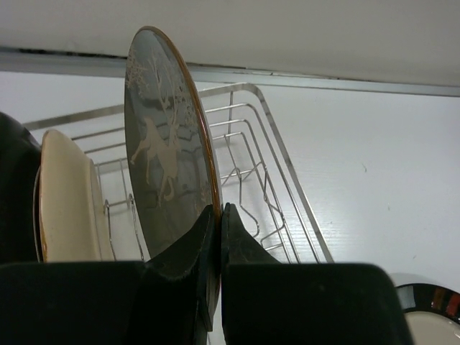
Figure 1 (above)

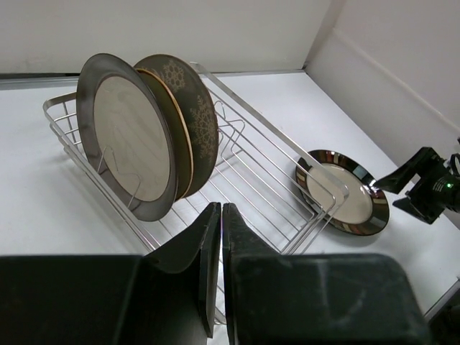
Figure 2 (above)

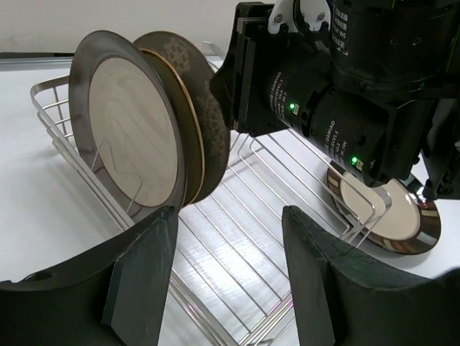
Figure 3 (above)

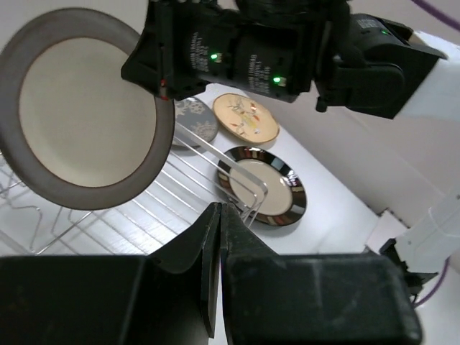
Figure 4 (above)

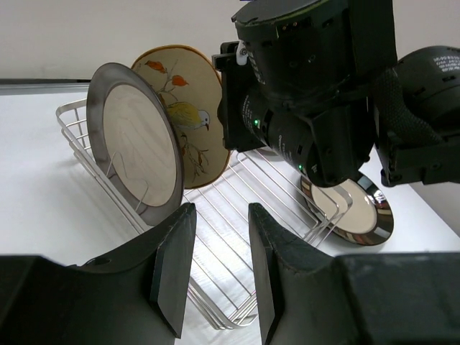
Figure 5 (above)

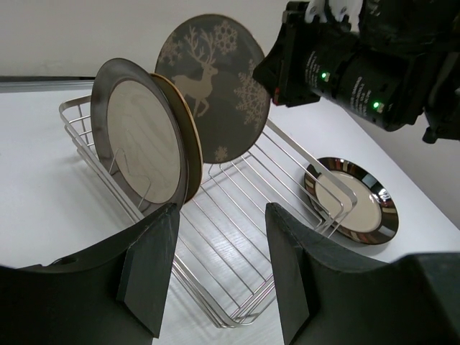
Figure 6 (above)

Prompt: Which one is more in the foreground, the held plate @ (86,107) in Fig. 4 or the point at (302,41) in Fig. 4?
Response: The point at (302,41) in Fig. 4.

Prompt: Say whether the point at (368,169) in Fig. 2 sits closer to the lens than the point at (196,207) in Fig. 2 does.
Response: No.

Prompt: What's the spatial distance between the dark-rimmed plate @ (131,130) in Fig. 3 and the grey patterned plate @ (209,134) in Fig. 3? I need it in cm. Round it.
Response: Around 9cm.

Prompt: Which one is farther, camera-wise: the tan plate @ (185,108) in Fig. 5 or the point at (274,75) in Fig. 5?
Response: The tan plate @ (185,108) in Fig. 5.

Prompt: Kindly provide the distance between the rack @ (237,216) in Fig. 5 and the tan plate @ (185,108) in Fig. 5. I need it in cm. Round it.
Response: Around 24cm.

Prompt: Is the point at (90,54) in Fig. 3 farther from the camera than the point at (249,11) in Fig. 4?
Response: Yes.

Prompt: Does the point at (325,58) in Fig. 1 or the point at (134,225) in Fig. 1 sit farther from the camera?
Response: The point at (325,58) in Fig. 1.

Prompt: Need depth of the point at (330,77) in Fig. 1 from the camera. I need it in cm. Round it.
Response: Around 53cm.

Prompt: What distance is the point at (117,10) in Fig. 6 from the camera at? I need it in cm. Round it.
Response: Around 55cm.

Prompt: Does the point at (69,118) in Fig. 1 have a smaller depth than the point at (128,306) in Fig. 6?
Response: No.

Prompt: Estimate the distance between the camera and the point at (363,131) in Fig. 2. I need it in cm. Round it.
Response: Around 82cm.

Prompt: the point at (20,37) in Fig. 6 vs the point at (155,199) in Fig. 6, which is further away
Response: The point at (20,37) in Fig. 6.

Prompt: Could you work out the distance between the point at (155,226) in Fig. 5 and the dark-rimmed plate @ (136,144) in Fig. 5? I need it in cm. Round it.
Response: Around 30cm.

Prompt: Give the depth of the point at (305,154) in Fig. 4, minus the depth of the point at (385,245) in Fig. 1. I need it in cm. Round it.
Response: 43cm.

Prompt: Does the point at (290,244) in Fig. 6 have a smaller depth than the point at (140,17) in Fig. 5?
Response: Yes.

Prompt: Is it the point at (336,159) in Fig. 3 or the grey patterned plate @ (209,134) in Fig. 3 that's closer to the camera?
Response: The point at (336,159) in Fig. 3.

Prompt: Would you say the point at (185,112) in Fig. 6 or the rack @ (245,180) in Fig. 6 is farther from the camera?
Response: The rack @ (245,180) in Fig. 6.

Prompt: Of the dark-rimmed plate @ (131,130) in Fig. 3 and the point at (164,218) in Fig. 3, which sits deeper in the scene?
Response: The dark-rimmed plate @ (131,130) in Fig. 3.

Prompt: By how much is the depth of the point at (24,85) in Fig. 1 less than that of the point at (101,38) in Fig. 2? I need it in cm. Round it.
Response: 13cm.

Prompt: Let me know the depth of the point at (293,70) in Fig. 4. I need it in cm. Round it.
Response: Around 22cm.

